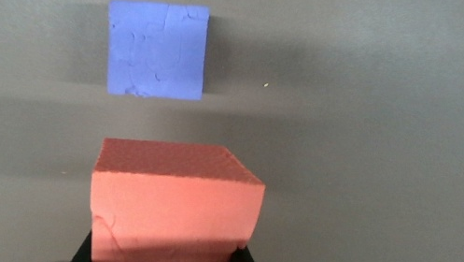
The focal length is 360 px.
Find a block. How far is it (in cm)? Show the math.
Pixel: (156, 56)
Opposite edges: (109, 46), (204, 53)
Span in pixels = √((204 − 109)² + (53 − 46)²) = 95 px
Actual span ≈ 6.0 cm
Depth = focal length × actual span ÷ span in pixels = 360 × 6.0 ÷ 95 = 22.7 cm
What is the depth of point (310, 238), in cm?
33.9
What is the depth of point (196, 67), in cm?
23.4
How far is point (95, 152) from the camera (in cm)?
30.1
